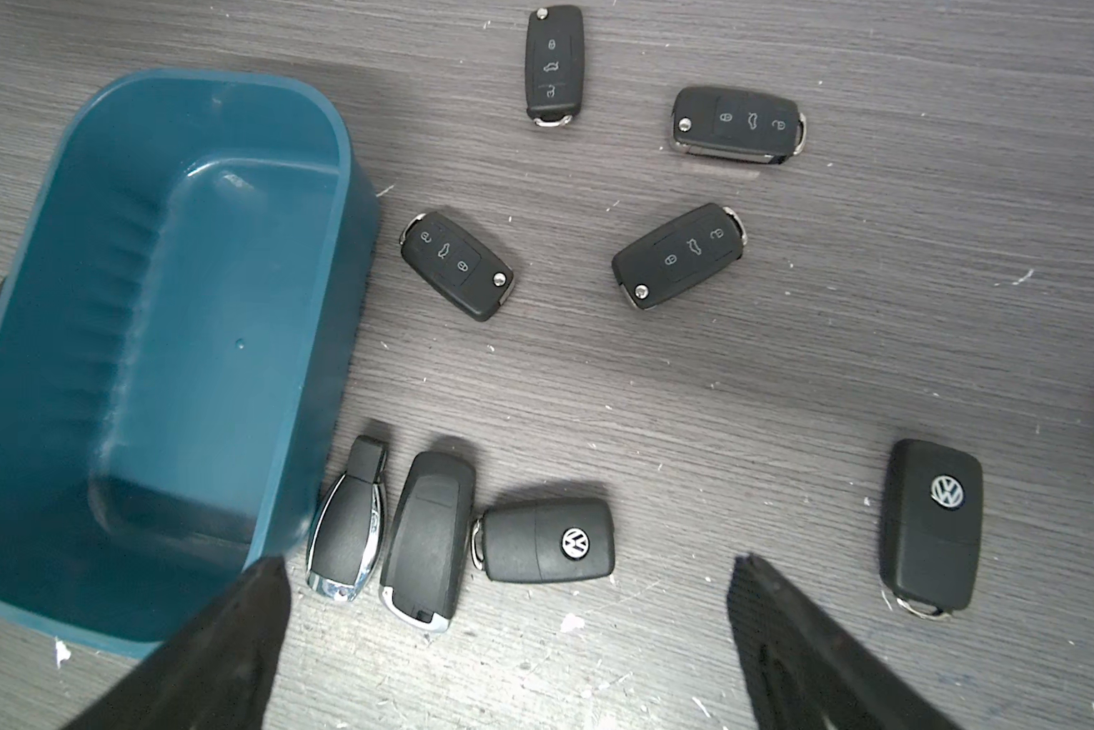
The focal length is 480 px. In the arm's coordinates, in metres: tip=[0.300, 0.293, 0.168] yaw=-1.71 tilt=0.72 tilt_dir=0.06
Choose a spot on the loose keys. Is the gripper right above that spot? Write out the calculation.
Loose keys: at (547, 541)
Spot straight below the gripper: (579, 490)
Error right in the picture ≈ -0.015 m
Error up in the picture ≈ -0.021 m
Picture right, in the arm's axes = (cos(yaw), sin(yaw)) = (cos(-1.71), sin(-1.71)) = (-0.139, -0.990)
Picture up, in the arm's axes = (-sin(yaw), cos(yaw)) = (0.990, -0.139)
Move = error right × picture right + error up × picture up = -0.015 × (-0.139, -0.990) + (-0.021) × (0.990, -0.139) = (-0.019, 0.018) m
New position = tip + move = (0.300, 0.293) + (-0.019, 0.018) = (0.281, 0.311) m
Distance to move = √((-0.019)² + 0.018²) = 0.026 m
Lined up (within 0.02 m)? 0.026 ≥ 0.02, so no
